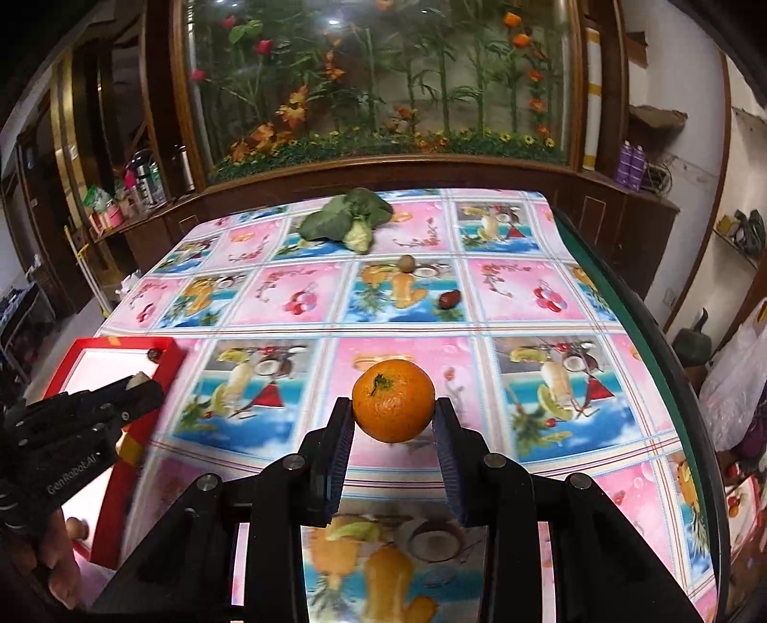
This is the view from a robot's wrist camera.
[request] Using a camera frame where z increases straight out from the lens, is the z value of the dark red fruit at column 449, row 299 larger than that of the flower display?
[reply] no
[request] A laser rangefinder at the camera fires one pulse that strikes both the dark red fruit at column 449, row 299 and the flower display. Does the reflection off the dark red fruit at column 449, row 299 come back earlier?
[reply] yes
[request] Turn the image upside down: which of the flower display or the small brown fruit at column 407, row 262 would now appear higher?
[reply] the small brown fruit
